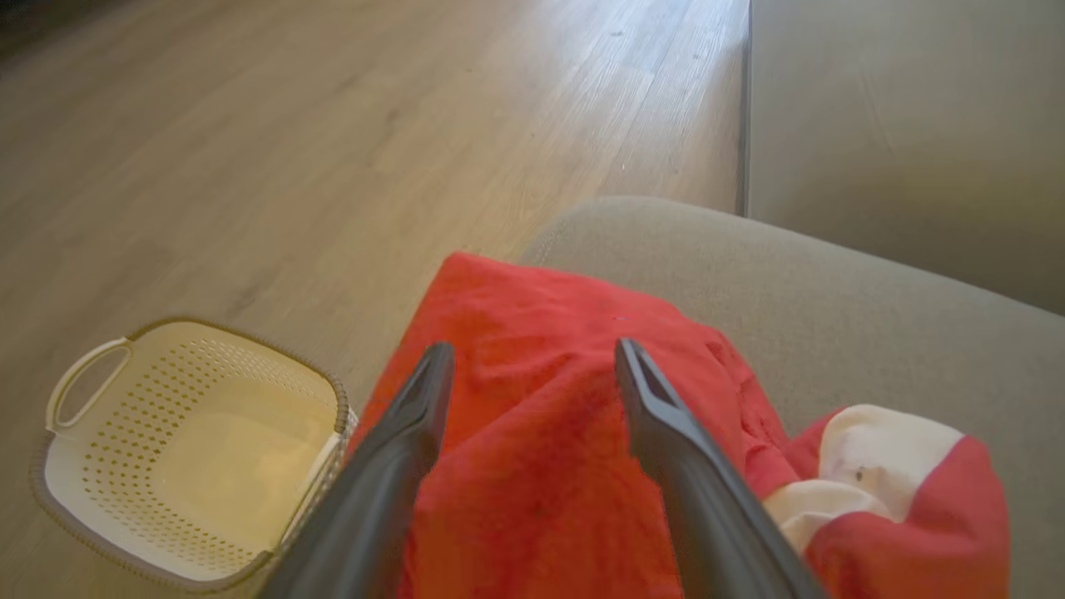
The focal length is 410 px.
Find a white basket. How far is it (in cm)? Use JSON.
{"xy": [190, 449], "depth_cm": 52.8}
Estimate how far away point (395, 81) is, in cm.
105.9
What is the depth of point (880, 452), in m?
0.154
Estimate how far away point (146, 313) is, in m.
0.693
